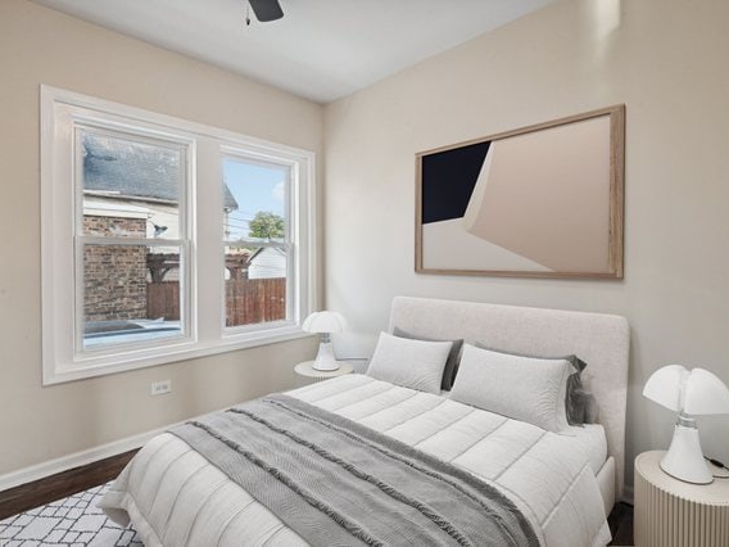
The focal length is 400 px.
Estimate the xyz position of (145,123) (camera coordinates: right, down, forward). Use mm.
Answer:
(-1610, -1101, 2980)

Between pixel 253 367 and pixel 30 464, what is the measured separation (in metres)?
1.59

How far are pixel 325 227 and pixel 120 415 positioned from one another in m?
2.38

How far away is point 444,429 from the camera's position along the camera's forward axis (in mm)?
2012

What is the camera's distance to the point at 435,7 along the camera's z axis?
2528 mm

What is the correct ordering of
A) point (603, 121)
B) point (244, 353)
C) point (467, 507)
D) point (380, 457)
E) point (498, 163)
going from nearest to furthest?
point (467, 507) < point (380, 457) < point (603, 121) < point (498, 163) < point (244, 353)

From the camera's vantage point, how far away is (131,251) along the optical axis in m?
3.07

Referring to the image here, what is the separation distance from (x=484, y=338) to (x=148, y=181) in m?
2.79

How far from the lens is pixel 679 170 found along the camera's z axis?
2040 millimetres

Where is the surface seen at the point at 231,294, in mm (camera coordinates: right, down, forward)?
(-1199, 193, 3642)

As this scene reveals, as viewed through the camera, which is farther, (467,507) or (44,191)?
(44,191)

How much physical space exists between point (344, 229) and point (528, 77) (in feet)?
6.69

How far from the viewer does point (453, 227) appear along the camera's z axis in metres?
3.02

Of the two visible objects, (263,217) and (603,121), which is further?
(263,217)

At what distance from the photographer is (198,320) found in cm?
333

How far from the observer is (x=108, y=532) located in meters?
2.06

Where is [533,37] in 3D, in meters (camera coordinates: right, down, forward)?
(1.10, -1.53, 2.56)

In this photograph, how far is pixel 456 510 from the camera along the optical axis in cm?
137

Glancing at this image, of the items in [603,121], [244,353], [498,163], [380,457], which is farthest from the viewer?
[244,353]

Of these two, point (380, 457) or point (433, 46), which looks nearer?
point (380, 457)

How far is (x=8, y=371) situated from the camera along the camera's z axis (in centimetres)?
248

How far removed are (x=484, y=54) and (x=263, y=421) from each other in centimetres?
280

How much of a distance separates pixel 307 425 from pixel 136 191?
89.7 inches
